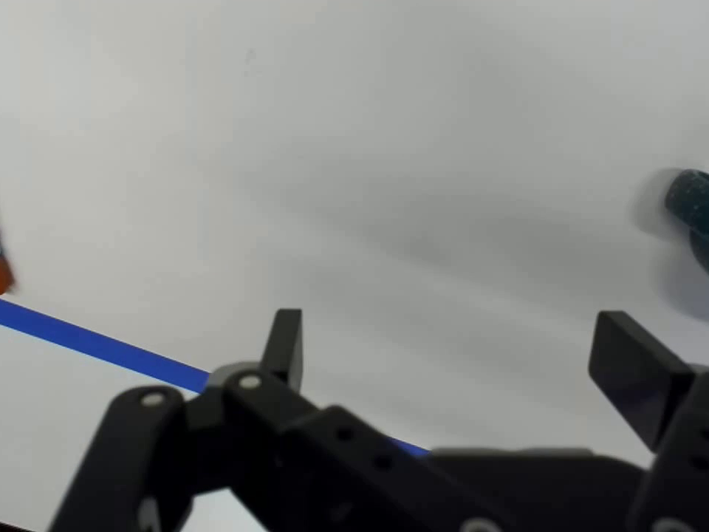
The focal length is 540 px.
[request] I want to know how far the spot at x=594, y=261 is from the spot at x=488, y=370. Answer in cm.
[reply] Approx. 11.2 centimetres.
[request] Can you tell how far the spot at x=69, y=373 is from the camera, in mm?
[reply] Approx. 425 millimetres.
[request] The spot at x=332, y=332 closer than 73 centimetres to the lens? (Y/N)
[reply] Y.
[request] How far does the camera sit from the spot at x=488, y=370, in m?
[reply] Approx. 0.417 metres.
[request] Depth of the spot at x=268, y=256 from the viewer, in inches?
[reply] Approx. 14.6 inches.
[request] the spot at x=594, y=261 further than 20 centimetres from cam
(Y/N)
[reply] Y.
